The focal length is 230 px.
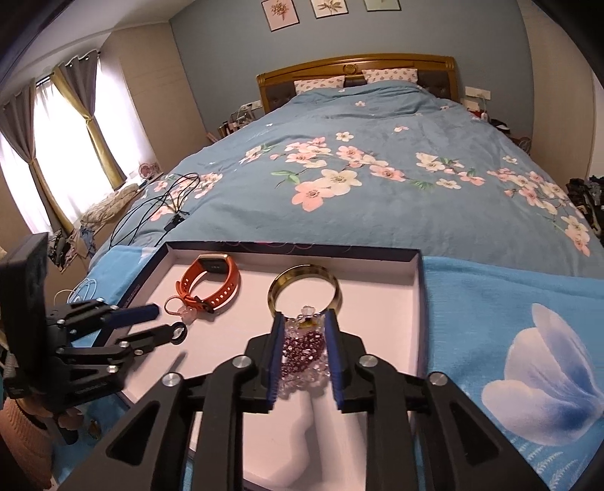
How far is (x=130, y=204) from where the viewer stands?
1.70 metres

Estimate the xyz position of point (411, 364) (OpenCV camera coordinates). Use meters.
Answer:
(0.072, 0.069, 0.132)

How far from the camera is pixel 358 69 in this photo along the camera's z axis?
138.3 centimetres

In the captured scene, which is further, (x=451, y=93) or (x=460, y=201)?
(x=451, y=93)

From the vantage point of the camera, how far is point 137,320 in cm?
17.9

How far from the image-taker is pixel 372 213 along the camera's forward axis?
1.221 feet

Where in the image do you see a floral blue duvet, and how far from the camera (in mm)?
(377,196), 399 mm

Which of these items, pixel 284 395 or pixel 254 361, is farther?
pixel 284 395

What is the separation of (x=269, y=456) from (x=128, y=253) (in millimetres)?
411

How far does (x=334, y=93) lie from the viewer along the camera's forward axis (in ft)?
4.59

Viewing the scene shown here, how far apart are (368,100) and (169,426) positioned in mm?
1719

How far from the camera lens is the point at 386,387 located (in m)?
0.06

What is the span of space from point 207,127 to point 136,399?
3.03m

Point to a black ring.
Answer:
(178, 334)

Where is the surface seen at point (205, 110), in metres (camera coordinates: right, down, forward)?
(-1.172, -1.812, 2.182)

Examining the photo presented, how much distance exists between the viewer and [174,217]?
594mm

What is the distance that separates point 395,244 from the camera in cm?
32.4

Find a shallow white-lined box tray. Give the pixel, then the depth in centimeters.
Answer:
(302,250), 20.8 centimeters

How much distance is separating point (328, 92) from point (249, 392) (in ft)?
6.27

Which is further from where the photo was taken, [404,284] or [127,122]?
[127,122]

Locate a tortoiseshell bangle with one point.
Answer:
(304,289)

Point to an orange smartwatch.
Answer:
(211, 283)
